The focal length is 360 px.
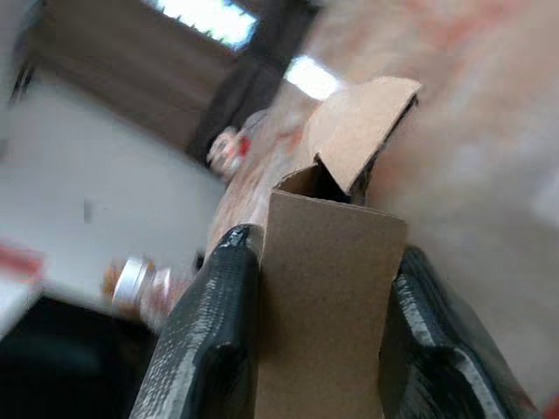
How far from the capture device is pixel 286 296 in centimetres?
7.8

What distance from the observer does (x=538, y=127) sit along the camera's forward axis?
147mm

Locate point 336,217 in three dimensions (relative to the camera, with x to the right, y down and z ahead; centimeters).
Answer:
(1.1, 0.2, 7.3)

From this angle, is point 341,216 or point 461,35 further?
point 461,35

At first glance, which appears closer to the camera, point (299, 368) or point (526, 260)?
point (299, 368)

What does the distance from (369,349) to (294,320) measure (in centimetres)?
1.7

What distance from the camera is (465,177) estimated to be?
0.565 ft

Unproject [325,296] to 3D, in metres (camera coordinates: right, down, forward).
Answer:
(0.009, 0.019, 0.076)

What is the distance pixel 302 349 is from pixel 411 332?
2.8 cm

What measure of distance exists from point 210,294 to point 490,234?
5.08 inches

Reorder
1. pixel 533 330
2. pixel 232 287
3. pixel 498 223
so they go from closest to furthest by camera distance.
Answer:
pixel 232 287 → pixel 533 330 → pixel 498 223

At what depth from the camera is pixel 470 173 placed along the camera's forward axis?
6.71 inches

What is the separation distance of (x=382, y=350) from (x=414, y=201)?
0.458 ft

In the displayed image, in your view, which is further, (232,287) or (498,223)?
(498,223)

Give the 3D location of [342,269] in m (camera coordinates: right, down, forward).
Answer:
(0.013, 0.013, 0.074)

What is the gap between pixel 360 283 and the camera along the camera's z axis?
0.242 ft

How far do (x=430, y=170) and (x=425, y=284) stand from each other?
14.7cm

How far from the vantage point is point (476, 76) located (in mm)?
196

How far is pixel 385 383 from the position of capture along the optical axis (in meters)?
0.072

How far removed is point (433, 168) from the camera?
19.6cm

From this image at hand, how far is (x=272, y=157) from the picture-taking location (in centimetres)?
60.5

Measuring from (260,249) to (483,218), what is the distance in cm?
11.7

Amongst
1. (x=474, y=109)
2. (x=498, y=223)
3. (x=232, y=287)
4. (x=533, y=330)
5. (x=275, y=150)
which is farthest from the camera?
(x=275, y=150)
